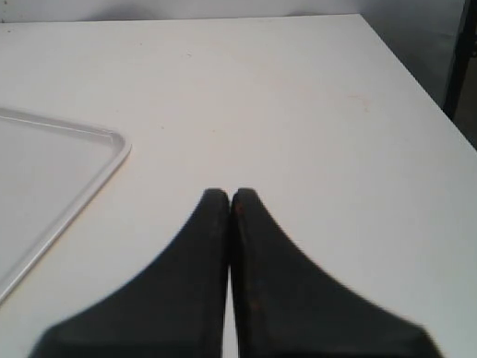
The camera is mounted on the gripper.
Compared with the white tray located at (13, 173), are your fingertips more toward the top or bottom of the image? bottom
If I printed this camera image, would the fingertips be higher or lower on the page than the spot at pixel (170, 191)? lower
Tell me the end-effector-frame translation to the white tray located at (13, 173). left by 183 mm, down by 115 mm, forward by 264 mm
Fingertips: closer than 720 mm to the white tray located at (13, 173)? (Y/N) Y
